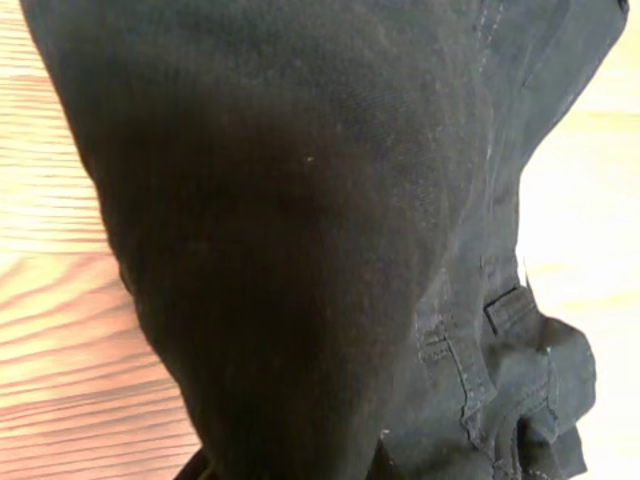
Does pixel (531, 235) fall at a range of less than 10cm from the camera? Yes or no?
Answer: No.
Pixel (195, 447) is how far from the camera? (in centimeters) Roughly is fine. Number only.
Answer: 23
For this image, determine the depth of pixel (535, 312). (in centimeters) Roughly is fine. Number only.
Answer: 27
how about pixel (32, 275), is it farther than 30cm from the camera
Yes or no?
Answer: No.
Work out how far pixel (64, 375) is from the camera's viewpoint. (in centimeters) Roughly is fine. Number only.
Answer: 21
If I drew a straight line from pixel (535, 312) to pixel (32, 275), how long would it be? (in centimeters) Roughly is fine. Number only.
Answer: 28
